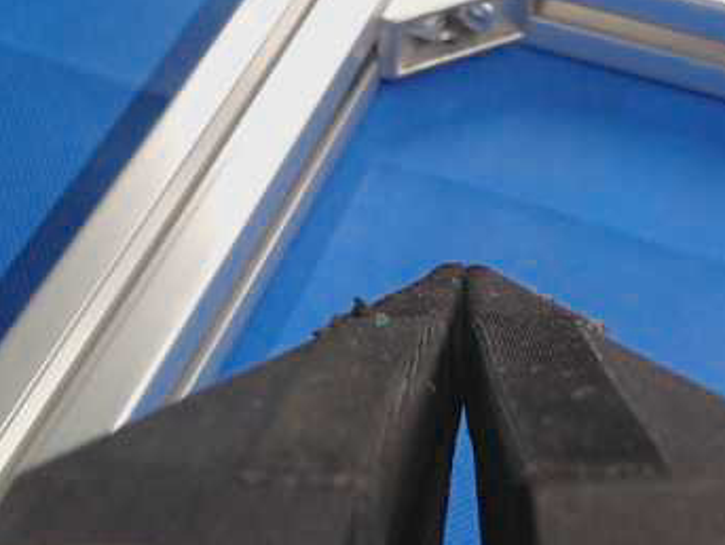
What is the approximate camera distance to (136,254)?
25.9 cm

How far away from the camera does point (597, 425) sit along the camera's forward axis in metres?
0.08

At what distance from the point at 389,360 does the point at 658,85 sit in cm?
24.8

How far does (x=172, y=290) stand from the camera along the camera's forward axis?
0.25 metres

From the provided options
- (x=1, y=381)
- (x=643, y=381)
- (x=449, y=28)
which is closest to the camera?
(x=643, y=381)

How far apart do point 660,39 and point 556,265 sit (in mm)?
70

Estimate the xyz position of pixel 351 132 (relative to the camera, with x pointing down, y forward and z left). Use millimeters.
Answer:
(-33, 317, 2)

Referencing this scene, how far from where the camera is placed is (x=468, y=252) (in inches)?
11.65

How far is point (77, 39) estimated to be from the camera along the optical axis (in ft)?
1.11

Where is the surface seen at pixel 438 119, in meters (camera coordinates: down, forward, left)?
(-0.037, 0.323, -0.018)

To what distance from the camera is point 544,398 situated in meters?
0.09

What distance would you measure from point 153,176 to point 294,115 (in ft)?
0.11

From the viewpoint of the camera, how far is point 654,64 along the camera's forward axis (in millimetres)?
327

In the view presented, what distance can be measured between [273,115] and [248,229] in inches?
1.19

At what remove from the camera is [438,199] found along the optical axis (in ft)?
1.00

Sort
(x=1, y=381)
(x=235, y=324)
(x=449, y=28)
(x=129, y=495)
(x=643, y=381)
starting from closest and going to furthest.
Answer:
(x=129, y=495)
(x=643, y=381)
(x=1, y=381)
(x=235, y=324)
(x=449, y=28)

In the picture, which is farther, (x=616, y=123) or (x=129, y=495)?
(x=616, y=123)

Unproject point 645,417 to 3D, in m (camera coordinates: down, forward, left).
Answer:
(0.009, 0.085, -0.018)

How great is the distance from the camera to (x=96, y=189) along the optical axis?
1.007 ft

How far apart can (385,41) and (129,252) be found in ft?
0.30

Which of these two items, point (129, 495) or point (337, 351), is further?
point (337, 351)

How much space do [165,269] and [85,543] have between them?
19.0 cm

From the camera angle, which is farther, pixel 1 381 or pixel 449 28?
pixel 449 28
